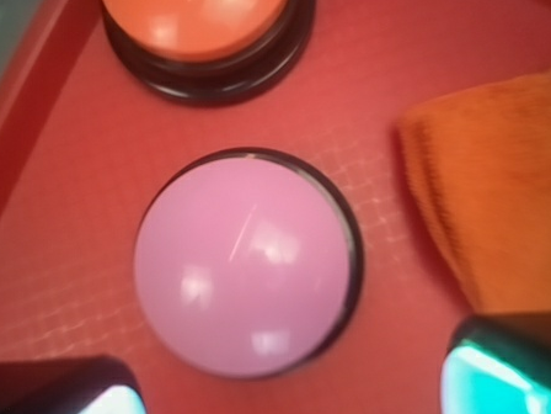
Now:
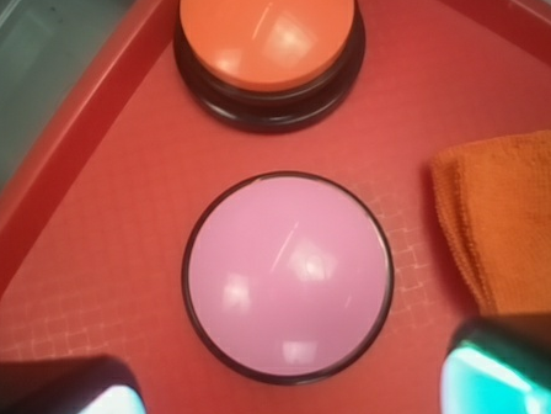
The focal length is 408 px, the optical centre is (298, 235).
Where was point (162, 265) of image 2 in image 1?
[119, 260]
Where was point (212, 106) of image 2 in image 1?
[150, 83]
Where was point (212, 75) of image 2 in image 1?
[144, 50]
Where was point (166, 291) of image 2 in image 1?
[125, 287]
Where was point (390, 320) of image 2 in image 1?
[364, 301]
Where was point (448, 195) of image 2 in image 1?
[418, 159]
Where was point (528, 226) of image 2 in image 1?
[510, 187]
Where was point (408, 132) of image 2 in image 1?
[374, 90]
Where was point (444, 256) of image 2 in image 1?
[421, 226]
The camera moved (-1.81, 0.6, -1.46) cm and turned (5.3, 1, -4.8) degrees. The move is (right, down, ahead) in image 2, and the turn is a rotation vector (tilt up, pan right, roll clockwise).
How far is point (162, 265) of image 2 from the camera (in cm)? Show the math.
Match in image 1: (119, 260)
Lens distortion: small
With the camera's turn undone = (119, 260) rotated by (-5.3, -1, 4.8) degrees = (106, 283)
Shift in x = 106 - 162 = -56 px
Pixels from centre = 106 - 298 = -192 px
Depth = (focal length * move right - pixels from centre * move ahead) / shift = (408 * (-1.81) - (-192) * (-1.46)) / (-56) = (-738.48 - 280.32) / (-56) = -1018.8 / (-56) = 18.2 cm
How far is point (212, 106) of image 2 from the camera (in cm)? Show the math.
Match in image 1: (150, 83)
Lens distortion: small
With the camera's turn undone = (150, 83) rotated by (-5.3, -1, 4.8) degrees = (158, 112)
Shift in x = 158 - 212 = -54 px
Pixels from centre = 158 - 298 = -140 px
Depth = (focal length * move right - pixels from centre * move ahead) / shift = (408 * (-1.81) - (-140) * (-1.46)) / (-54) = (-738.48 - 204.4) / (-54) = -942.88 / (-54) = 17.5 cm
